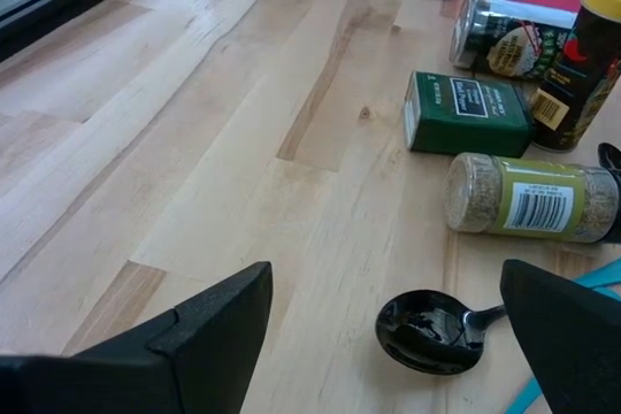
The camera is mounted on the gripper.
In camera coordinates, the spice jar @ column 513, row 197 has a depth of 19.4 cm.
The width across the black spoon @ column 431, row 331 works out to 3.8 cm.
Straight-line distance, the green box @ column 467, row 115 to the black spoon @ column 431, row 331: 14.9 cm.
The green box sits 24.5 cm from the camera.
